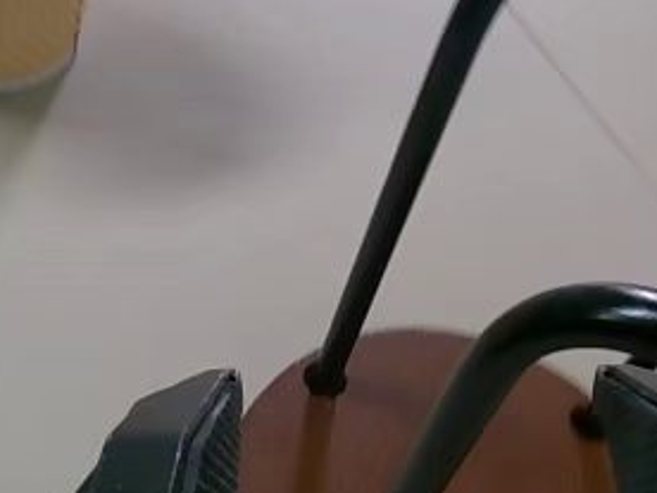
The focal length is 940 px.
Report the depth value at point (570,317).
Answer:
Roughly 0.084 m.
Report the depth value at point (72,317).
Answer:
Roughly 0.222 m.
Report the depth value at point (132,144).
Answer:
Roughly 0.257 m.
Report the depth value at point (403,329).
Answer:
Roughly 0.235 m.
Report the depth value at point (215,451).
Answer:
Roughly 0.083 m.
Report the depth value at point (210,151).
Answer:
Roughly 0.262 m.
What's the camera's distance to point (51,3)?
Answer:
Roughly 0.242 m.
